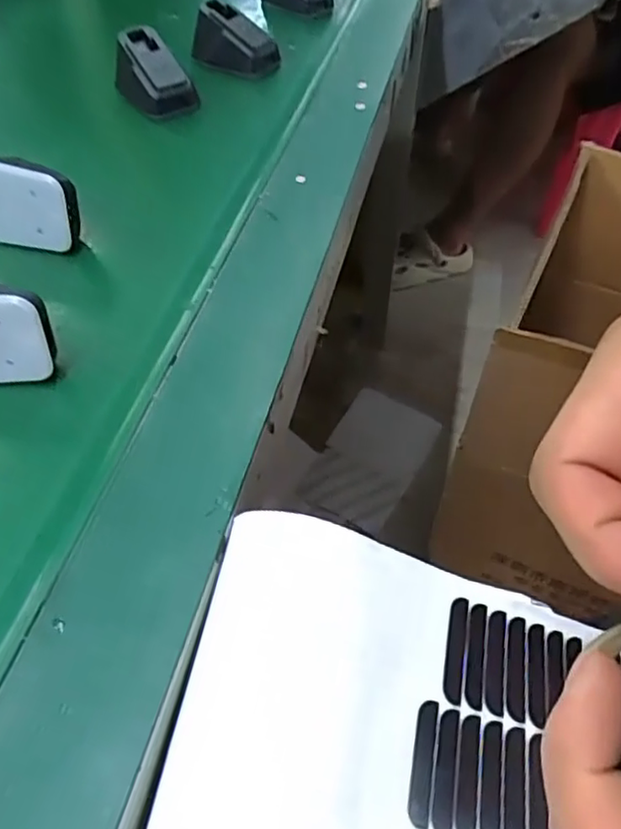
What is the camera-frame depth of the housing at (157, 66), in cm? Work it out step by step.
Edge pixels: (119, 33), (176, 115)
Real size across the view ~ 7.5 cm
Apparent size = sqrt((176 - 119)**2 + (115 - 33)**2) = 100 px
Focal length ~ 640 px
Depth = focal length * real size / apparent size = 640 * 7.5 / 100 = 48.0 cm
